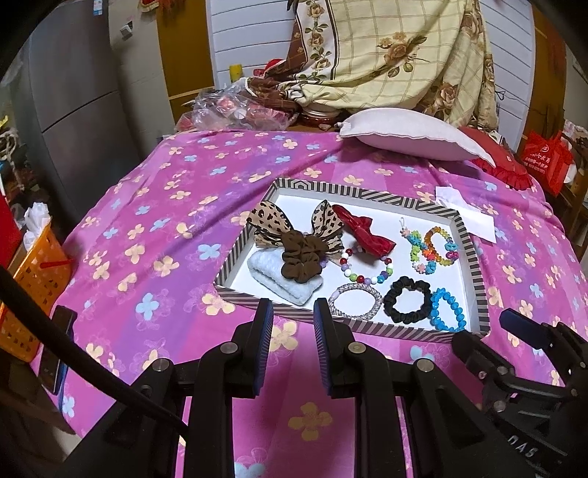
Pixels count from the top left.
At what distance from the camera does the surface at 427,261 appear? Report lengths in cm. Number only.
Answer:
29.1
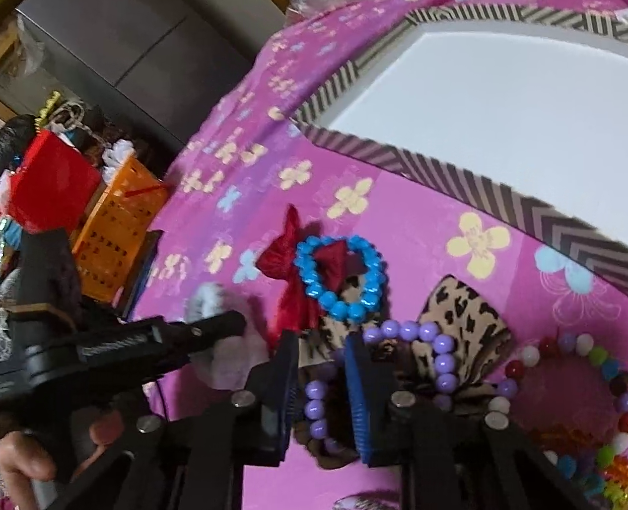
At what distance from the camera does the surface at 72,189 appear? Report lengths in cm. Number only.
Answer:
42.7
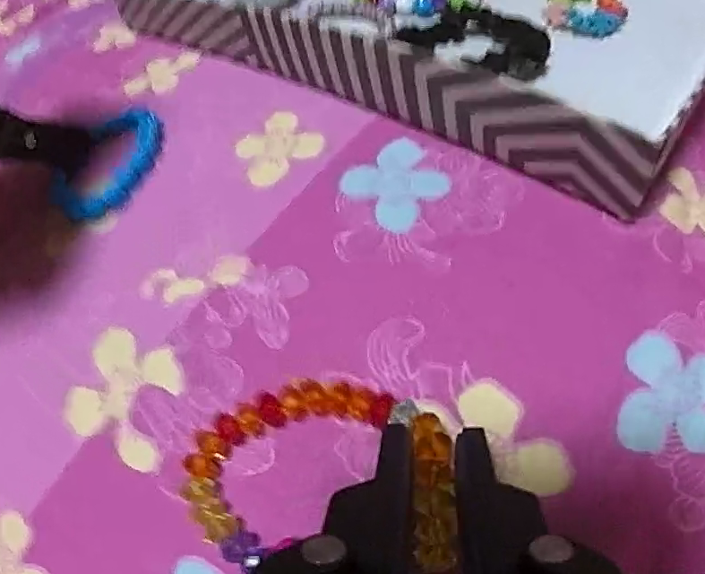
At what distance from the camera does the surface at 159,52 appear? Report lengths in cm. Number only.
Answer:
28.4
